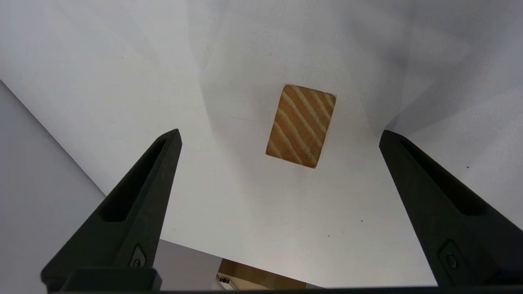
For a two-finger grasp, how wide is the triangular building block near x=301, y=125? Approx. 25mm
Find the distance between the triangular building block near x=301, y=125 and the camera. Approx. 124mm
